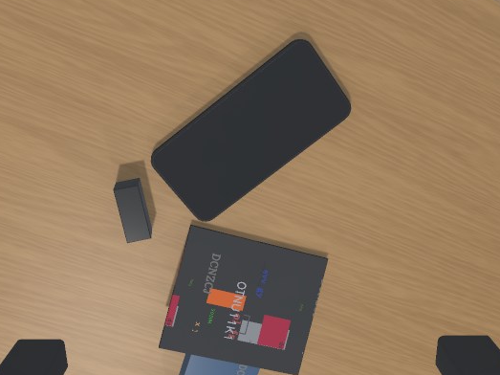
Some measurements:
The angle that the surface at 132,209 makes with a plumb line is 90 degrees.
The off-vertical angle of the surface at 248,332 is 74 degrees.
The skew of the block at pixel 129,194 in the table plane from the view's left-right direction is 81 degrees.
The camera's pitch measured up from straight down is 20 degrees.
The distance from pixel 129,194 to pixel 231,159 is 8.1 centimetres.
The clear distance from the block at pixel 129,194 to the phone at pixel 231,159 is 1.4 centimetres.
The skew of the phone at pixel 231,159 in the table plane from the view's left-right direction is 37 degrees.
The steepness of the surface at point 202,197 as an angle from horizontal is 0 degrees.
